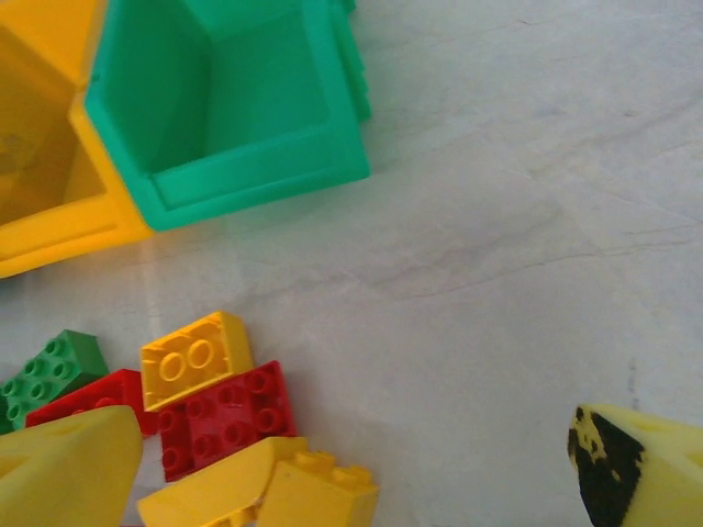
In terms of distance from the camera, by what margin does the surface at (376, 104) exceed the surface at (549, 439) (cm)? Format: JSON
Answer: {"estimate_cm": 8.7}
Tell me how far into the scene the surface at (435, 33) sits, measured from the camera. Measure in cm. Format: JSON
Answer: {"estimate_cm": 24.9}
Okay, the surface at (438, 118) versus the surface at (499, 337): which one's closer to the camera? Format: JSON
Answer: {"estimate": "surface at (499, 337)"}
